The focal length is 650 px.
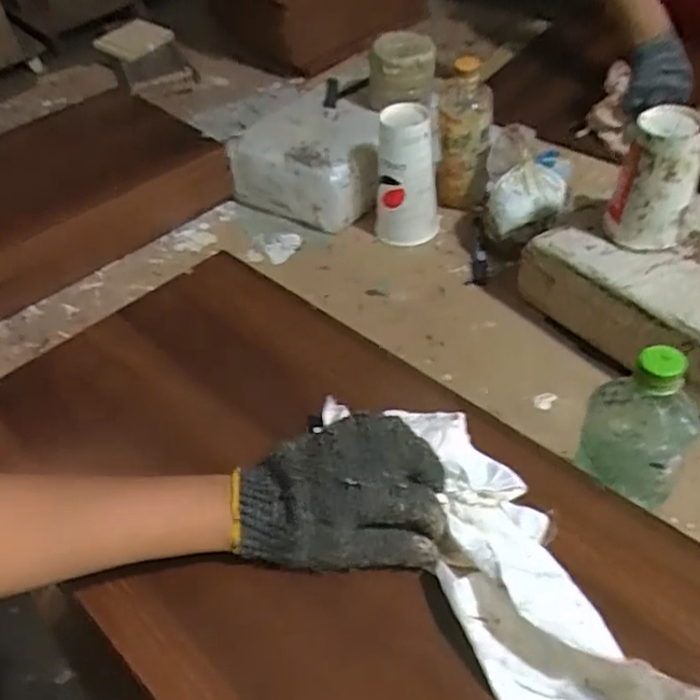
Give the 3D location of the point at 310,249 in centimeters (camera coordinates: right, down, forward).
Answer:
(-5.2, -13.2, 85.5)

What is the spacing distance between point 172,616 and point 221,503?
0.08 m

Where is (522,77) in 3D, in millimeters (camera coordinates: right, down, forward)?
(260, -411, 994)

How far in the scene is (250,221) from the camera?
0.92 meters

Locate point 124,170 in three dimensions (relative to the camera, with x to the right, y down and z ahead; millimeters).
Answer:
(-276, -219, 798)

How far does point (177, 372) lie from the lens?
2.008 feet

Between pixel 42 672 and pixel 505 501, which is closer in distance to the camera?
pixel 505 501

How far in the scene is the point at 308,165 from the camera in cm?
83.8

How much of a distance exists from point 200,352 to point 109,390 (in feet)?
0.30

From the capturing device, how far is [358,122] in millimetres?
853

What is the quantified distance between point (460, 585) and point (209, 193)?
2.105 ft

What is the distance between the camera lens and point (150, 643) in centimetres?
41.6

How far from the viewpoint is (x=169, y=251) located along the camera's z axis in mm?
889

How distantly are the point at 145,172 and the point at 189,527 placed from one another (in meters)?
0.54

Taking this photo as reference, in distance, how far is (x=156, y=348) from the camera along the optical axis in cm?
62.1

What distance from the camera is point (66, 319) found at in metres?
0.83

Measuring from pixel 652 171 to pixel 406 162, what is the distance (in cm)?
26.5

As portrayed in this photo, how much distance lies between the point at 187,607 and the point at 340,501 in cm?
12.6

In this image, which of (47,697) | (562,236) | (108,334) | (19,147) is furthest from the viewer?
(47,697)

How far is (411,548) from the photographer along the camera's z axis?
1.410 feet

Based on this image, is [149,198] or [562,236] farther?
[149,198]

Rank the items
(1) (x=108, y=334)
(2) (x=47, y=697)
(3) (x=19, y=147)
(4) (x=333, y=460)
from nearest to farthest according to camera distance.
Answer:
(4) (x=333, y=460)
(1) (x=108, y=334)
(3) (x=19, y=147)
(2) (x=47, y=697)
